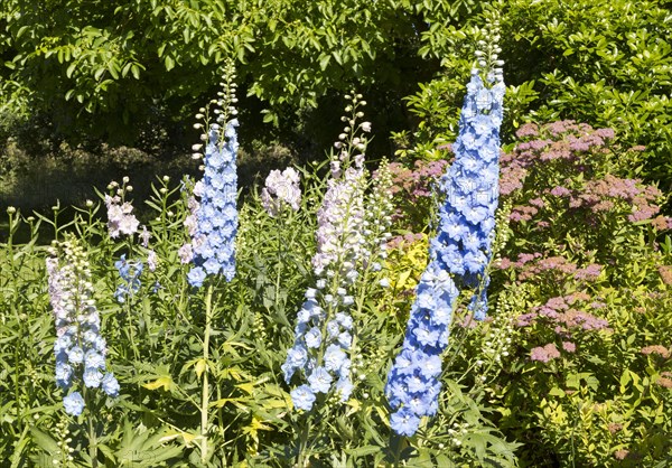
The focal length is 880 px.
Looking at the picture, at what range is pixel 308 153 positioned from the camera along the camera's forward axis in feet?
58.4

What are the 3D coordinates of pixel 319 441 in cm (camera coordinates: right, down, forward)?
(-6, 77, 324)

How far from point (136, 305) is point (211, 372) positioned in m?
0.61

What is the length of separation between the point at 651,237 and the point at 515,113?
1.56m

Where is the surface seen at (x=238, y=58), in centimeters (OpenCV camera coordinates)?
(-98, -175, 878)

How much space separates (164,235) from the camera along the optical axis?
15.4ft

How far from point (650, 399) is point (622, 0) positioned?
3.73 m

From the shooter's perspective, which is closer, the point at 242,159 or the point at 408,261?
the point at 408,261

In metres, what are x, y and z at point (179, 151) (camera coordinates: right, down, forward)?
(-3.43, -1.81, 19.30)

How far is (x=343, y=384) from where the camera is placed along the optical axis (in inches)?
116

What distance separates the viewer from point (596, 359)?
454 centimetres

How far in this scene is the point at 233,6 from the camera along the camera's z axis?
8.52 meters

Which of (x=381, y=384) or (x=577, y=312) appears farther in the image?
(x=577, y=312)

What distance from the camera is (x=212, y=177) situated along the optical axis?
384cm

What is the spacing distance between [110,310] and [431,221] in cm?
147

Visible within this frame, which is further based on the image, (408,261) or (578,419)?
(408,261)

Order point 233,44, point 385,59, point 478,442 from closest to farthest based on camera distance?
point 478,442 → point 233,44 → point 385,59

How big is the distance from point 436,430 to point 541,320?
142 centimetres

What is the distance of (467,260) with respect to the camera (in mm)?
3090

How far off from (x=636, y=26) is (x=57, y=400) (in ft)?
16.6

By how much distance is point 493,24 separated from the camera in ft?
10.4

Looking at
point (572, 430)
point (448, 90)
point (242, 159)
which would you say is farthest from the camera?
point (242, 159)

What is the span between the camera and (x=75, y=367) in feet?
10.2
